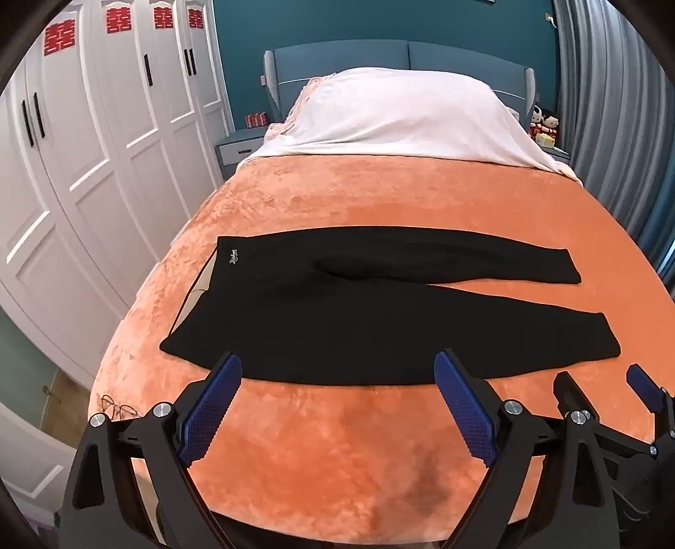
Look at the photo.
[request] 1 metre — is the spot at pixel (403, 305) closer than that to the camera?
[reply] yes
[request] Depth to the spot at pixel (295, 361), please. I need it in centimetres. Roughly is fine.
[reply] 39 centimetres
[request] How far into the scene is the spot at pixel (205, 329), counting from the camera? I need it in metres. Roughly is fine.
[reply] 0.43 metres
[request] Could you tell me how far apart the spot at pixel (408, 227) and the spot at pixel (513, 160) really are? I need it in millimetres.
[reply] 876 millimetres
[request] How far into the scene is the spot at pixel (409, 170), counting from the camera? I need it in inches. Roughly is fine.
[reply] 34 inches
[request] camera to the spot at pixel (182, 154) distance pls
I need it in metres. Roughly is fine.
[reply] 1.28 metres
